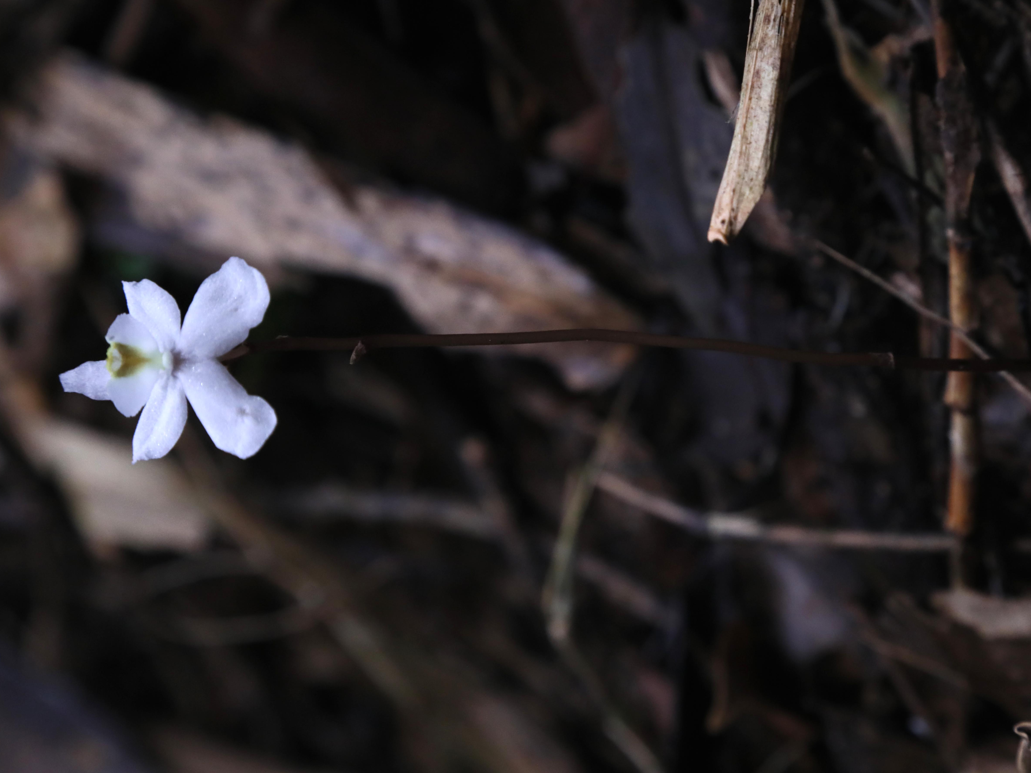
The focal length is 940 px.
Give your best guess for how wide the white flower at pixel [183, 363] is.

I'd estimate 15 millimetres.

Guess how far the white flower at pixel [183, 363] is from the lens.

Somewhere near 65 millimetres.

